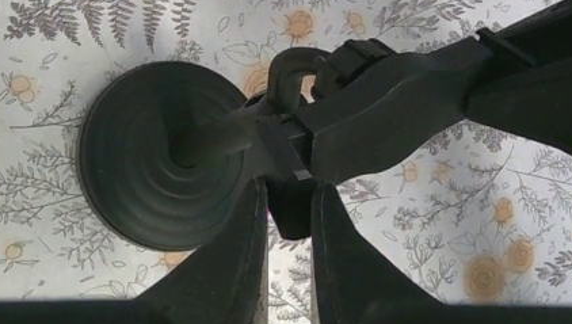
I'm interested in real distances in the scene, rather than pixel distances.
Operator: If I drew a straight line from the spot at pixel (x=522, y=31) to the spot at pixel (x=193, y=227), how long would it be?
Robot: about 23.1 centimeters
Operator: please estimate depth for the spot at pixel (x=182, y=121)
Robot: about 35.1 centimeters
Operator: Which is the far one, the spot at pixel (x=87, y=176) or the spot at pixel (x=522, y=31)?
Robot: the spot at pixel (x=87, y=176)
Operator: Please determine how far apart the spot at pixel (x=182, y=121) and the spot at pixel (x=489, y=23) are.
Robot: about 27.2 centimeters
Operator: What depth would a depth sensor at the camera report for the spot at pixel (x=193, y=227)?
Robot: about 35.1 centimeters
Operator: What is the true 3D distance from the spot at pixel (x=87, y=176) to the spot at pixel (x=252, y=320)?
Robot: about 28.8 centimeters
